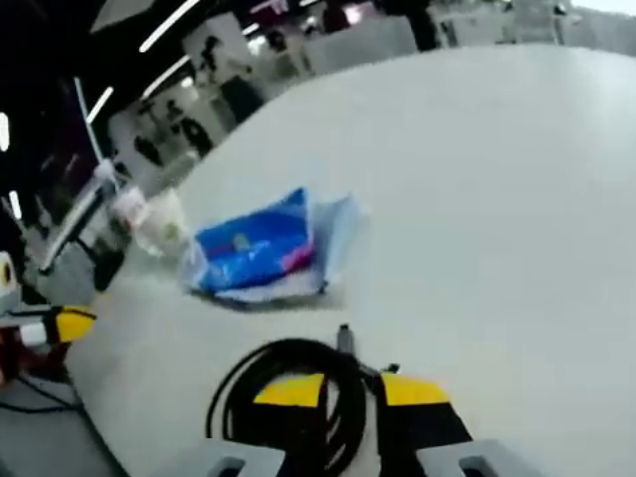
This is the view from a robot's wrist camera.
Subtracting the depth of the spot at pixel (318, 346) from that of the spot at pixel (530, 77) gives 21.3 centimetres.
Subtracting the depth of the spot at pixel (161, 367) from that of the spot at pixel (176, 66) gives 325.3 centimetres.
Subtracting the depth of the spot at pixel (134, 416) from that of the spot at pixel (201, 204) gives 28.3 centimetres.
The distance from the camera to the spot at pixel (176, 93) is 362.7 centimetres.
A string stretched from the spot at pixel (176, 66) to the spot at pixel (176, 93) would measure 47.6 centimetres.
